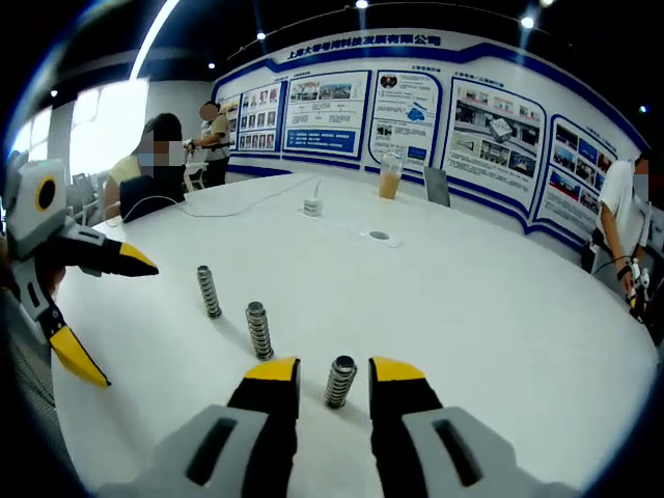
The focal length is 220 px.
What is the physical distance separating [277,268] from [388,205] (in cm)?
49.6

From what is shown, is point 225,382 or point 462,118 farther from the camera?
point 462,118

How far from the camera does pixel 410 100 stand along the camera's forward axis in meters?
1.606

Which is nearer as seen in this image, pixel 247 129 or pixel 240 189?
pixel 240 189

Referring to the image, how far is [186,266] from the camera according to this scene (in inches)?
10.59

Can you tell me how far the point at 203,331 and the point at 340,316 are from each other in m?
0.145

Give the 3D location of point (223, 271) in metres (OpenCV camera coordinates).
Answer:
(-0.155, 0.020, 0.273)

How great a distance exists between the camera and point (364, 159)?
2.143 meters

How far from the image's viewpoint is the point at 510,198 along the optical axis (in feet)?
4.755

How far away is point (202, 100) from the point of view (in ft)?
10.078

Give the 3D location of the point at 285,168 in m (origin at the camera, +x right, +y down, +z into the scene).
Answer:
(-0.691, -1.219, 2.796)

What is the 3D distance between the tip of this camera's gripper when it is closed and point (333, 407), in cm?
5.4

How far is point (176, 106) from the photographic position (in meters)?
2.677

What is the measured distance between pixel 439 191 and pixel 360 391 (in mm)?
1182

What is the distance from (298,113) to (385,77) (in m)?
1.215

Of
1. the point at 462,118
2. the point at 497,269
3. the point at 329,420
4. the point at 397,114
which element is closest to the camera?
the point at 329,420

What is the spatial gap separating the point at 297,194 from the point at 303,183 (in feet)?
0.754

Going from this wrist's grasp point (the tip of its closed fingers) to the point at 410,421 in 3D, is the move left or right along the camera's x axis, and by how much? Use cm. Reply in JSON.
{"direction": "right", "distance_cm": 2.0}

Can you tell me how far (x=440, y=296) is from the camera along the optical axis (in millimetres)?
278

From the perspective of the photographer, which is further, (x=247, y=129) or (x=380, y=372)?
(x=247, y=129)

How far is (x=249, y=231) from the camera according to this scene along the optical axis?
15.55 inches

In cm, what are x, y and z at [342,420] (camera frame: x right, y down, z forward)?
(0.5, 12.0, 12.7)

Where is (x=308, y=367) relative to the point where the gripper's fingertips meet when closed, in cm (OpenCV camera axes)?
(-2.7, 3.3, 4.2)

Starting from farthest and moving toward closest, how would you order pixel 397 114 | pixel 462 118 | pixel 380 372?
1. pixel 397 114
2. pixel 462 118
3. pixel 380 372

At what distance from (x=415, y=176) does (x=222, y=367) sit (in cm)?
216.0

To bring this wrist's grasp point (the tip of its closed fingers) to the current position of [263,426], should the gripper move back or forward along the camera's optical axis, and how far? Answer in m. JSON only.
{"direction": "back", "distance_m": 0.080}

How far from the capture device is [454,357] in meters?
0.183
